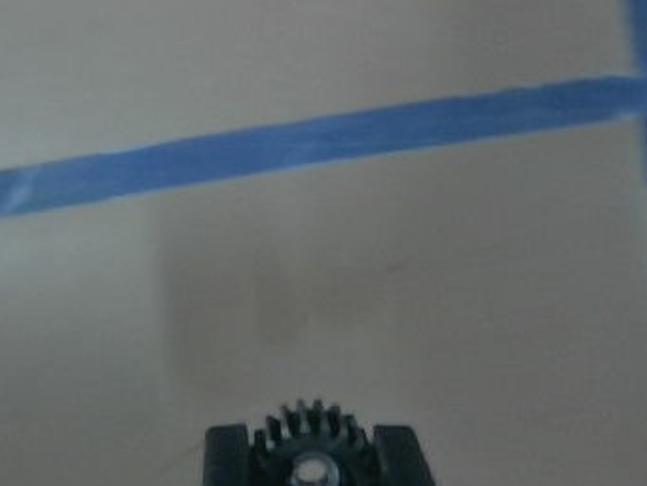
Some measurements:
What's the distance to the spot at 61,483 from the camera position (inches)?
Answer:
8.5
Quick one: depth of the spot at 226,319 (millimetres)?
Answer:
210
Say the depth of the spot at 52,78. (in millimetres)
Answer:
194
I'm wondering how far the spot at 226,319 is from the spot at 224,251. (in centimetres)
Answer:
1.7
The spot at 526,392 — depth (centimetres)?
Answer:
22.1
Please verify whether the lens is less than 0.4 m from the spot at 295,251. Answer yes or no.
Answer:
yes
